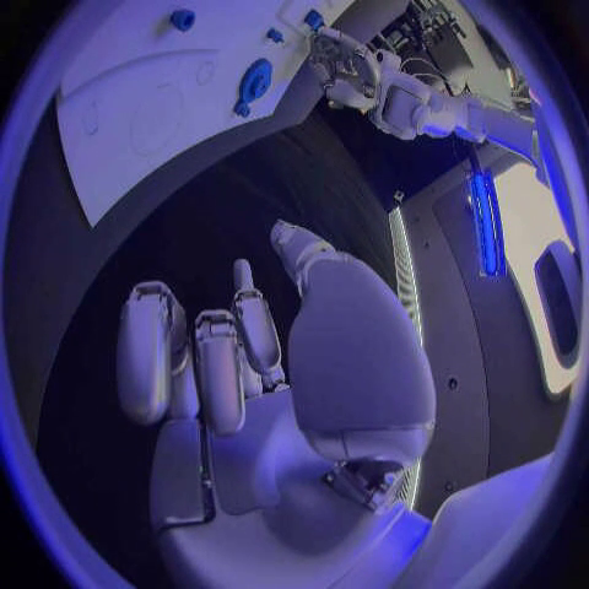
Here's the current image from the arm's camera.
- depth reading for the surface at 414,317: 1.5 m
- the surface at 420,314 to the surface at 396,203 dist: 1.8 m
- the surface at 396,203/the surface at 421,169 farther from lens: the surface at 396,203
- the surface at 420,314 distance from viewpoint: 1.5 m
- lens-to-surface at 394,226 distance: 2.4 m
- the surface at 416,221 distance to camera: 2.0 m
